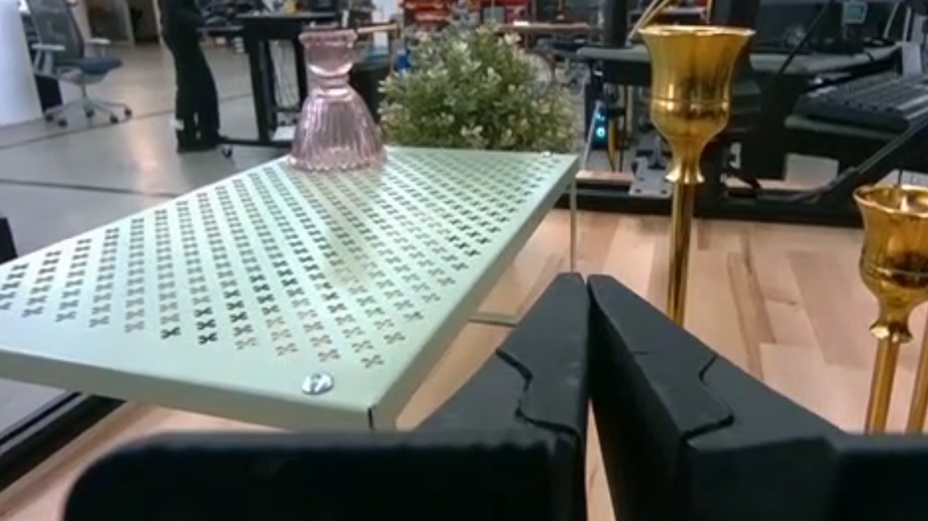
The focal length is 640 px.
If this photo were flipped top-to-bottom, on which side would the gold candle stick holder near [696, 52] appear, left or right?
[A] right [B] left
A
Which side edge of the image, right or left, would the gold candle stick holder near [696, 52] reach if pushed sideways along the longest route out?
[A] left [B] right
A
